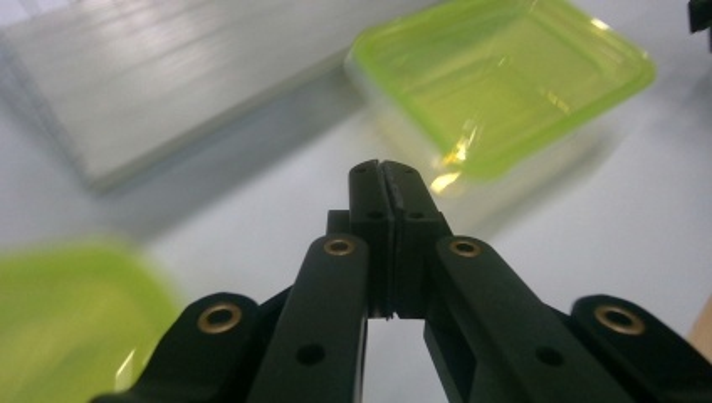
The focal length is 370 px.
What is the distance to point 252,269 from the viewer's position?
0.180 meters

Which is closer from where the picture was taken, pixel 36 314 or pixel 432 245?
pixel 432 245

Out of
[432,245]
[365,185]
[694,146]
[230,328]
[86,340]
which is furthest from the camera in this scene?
[694,146]

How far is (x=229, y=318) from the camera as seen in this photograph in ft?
0.205

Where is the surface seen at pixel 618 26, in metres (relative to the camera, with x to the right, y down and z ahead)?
(0.225, -0.151, 0.309)

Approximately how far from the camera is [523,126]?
23.9 centimetres

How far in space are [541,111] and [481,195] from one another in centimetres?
8.6

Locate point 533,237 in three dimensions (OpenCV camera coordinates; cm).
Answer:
(9.7, 2.0, 20.0)

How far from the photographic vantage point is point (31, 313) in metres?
0.163

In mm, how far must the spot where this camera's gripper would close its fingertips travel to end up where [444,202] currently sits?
104

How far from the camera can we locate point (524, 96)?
0.254 m

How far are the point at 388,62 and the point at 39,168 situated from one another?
221mm

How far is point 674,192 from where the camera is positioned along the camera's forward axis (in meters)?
0.223

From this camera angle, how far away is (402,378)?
0.160m

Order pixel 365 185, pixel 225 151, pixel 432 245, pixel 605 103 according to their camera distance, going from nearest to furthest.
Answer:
1. pixel 432 245
2. pixel 365 185
3. pixel 605 103
4. pixel 225 151

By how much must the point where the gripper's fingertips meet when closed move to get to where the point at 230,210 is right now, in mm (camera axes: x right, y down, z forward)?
(-77, 3, 84)

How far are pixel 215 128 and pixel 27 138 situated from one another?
4.28 inches

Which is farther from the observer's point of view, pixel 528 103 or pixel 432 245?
pixel 528 103

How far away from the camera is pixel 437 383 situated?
0.159m

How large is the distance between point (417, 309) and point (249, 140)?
0.549 feet

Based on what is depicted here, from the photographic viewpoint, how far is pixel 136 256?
179 millimetres

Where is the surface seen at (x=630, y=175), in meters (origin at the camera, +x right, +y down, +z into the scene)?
(0.172, -0.017, 0.227)

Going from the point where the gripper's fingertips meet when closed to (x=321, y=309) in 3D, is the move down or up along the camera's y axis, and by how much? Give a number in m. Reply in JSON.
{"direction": "down", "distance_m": 0.016}

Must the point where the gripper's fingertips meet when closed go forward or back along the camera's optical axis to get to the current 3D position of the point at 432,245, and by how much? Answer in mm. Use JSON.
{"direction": "back", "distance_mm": 30}

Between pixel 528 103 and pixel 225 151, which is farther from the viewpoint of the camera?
pixel 528 103

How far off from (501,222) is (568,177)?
59mm

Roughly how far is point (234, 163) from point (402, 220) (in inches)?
5.89
